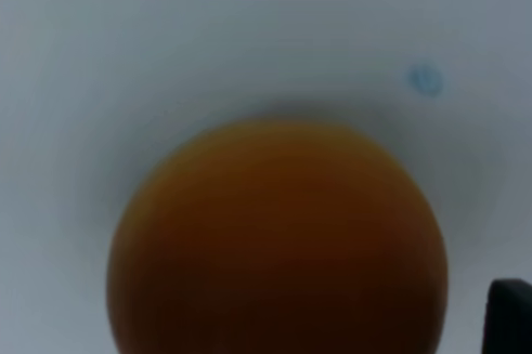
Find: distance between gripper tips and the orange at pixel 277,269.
1.3 cm
